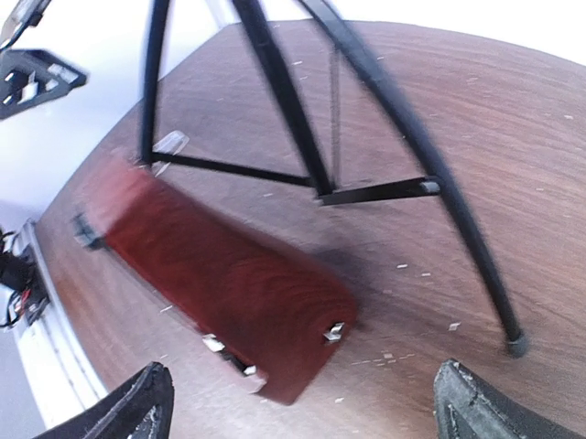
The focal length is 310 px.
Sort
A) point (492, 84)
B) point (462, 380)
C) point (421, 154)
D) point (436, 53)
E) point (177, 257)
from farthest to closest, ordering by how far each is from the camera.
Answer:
1. point (436, 53)
2. point (492, 84)
3. point (421, 154)
4. point (177, 257)
5. point (462, 380)

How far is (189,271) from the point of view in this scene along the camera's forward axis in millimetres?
103

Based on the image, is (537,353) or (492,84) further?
(492,84)

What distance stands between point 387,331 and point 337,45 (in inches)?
7.91

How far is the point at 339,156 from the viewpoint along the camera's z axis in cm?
33.3

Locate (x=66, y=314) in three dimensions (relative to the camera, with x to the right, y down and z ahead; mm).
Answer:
(-325, 136, 338)

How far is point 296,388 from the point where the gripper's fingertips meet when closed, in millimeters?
129

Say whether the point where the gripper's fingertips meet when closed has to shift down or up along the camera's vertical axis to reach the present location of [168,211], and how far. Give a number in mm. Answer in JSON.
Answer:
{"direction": "up", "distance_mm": 56}

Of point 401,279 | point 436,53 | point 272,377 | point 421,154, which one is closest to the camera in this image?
point 421,154

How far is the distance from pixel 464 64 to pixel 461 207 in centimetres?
35.1

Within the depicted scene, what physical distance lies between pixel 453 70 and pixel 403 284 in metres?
0.31

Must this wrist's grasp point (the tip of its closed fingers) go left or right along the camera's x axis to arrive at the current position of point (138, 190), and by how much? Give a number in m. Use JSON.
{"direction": "left", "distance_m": 0.049}

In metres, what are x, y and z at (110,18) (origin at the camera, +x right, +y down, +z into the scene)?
(-0.419, -0.445, 0.507)

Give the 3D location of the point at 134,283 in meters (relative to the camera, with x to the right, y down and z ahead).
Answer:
(-0.193, 0.079, 0.327)

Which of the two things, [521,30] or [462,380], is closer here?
[462,380]

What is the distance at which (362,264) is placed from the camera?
260mm

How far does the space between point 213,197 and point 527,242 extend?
334 millimetres

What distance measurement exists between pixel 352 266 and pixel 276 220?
0.09 metres

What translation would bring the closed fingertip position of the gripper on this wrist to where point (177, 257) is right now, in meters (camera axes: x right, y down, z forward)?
(-0.042, -0.041, 0.006)

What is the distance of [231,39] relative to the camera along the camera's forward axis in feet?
2.07

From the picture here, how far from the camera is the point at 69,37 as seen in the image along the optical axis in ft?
1.49

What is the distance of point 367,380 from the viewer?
0.681ft

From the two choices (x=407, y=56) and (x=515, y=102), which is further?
(x=407, y=56)

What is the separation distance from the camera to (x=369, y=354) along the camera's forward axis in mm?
218

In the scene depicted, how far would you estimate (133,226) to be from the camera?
86 millimetres

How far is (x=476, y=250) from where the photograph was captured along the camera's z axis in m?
0.14

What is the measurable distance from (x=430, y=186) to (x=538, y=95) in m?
0.33
